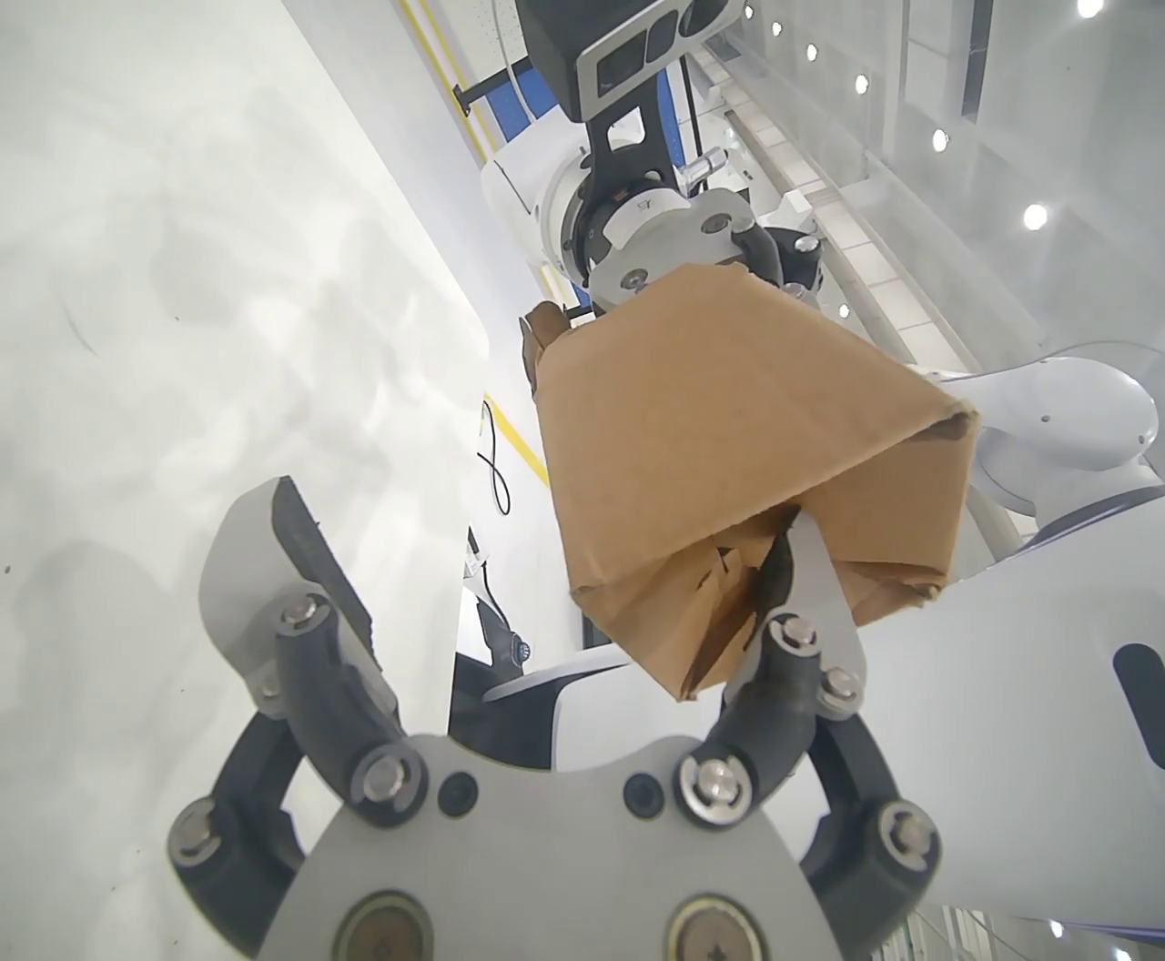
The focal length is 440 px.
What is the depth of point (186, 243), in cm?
21.3
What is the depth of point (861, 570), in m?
0.118
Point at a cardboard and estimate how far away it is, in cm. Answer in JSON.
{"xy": [714, 401], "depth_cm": 10.2}
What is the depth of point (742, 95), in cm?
527.7
